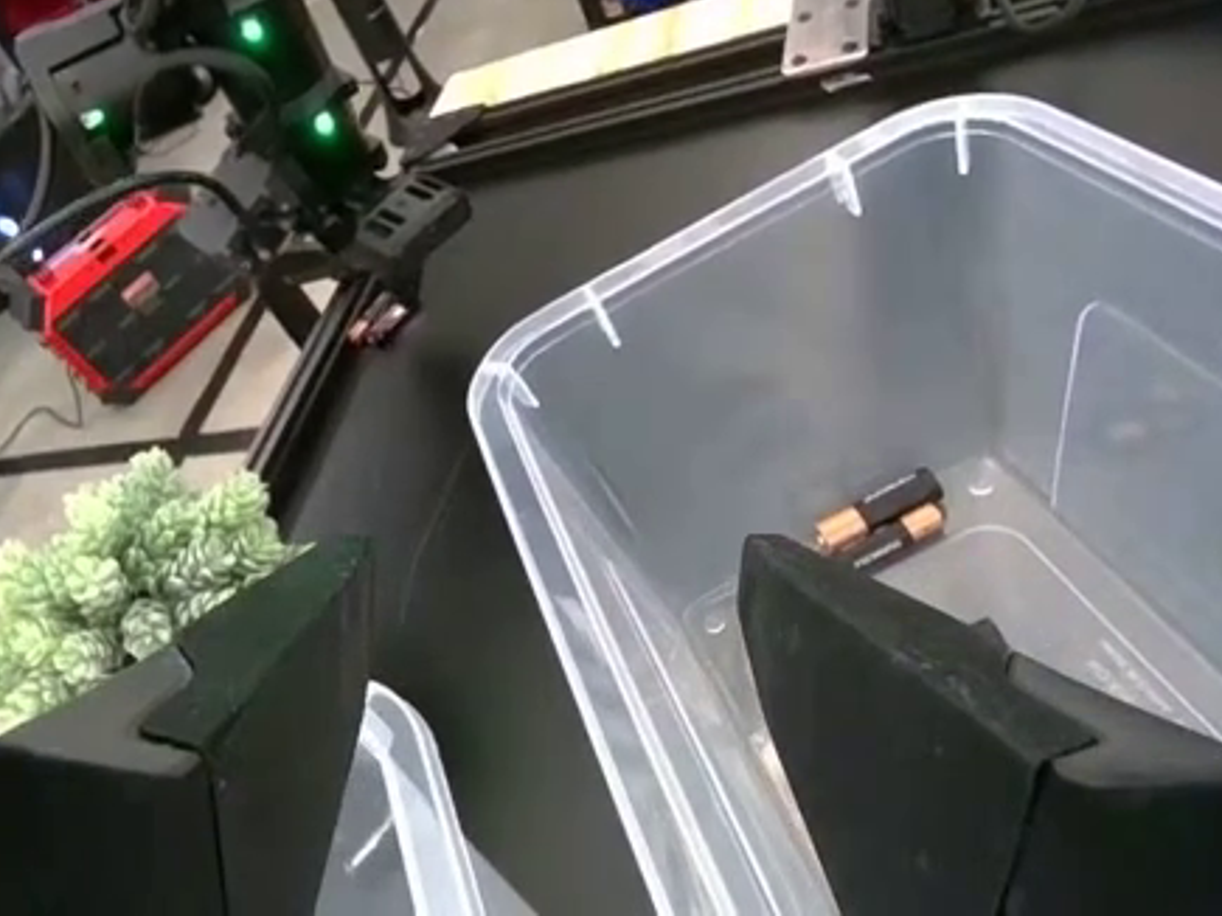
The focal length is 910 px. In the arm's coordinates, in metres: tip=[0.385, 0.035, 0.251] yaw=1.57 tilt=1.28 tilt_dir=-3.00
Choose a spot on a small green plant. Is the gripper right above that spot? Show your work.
Small green plant: pixel (122, 566)
Going straight down, the gripper lands: below the picture
Error right in the picture: about -0.212 m
Error up in the picture: about 0.167 m
Picture right, in the arm's axes = (cos(yaw), sin(yaw)) = (cos(1.57), sin(1.57)) = (0.001, 1.000)
Picture up, in the arm's axes = (-sin(yaw), cos(yaw)) = (-1.000, 0.001)
Move = error right * picture right + error up * picture up = -0.212 * (0.001, 1.000) + 0.167 * (-1.000, 0.001) = (-0.167, -0.212) m
New position = tip + move = (0.385, 0.035) + (-0.167, -0.212) = (0.218, -0.177) m
Distance to move = sqrt((-0.167)^2 + (-0.212)^2) = 0.270 m
Lined up (within 0.02 m)? 0.270 >= 0.02, so no
